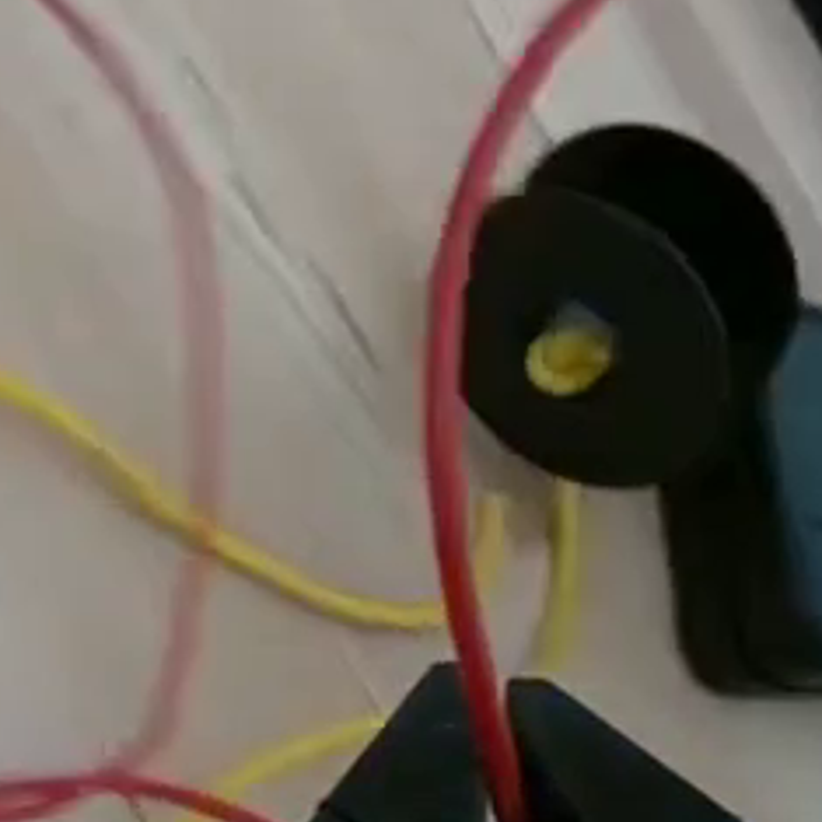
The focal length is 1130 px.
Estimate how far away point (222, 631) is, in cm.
20.9
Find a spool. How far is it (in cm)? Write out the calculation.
Location: (631, 309)
Edge pixels: (546, 470), (700, 144)
Span in the image = √((700 − 546)² + (470 − 144)²) = 361 px
Real span ≈ 7.4 cm
Distance from the camera = focal length × real span / span in the image = 1130 × 7.4 / 361 = 23.2 cm
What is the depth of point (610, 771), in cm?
8.2
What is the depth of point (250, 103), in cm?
24.7
